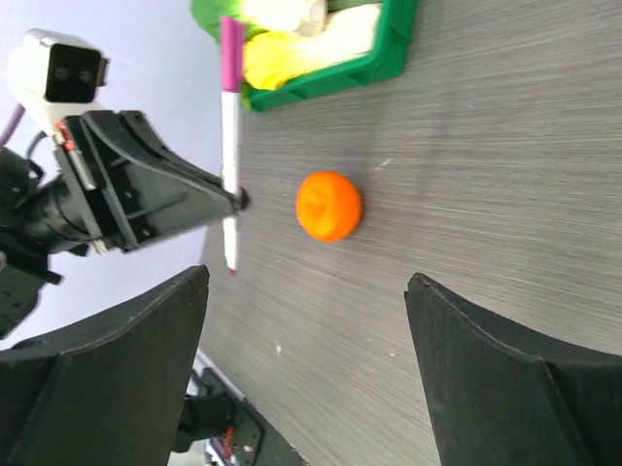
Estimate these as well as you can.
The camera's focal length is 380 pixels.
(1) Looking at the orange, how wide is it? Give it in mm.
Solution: 81
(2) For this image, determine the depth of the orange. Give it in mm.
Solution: 425
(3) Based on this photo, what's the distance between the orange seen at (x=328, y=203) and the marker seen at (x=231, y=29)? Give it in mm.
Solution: 230
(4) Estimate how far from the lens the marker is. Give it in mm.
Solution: 222
